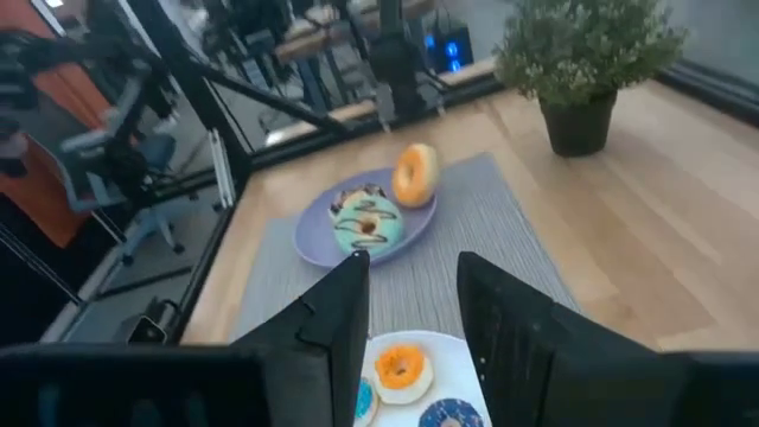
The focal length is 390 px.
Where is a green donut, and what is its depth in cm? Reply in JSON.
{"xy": [364, 225], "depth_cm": 45.8}
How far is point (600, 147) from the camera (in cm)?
48.6
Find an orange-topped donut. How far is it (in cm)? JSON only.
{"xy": [414, 174], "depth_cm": 49.5}
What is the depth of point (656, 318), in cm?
30.2
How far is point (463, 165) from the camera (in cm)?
56.4
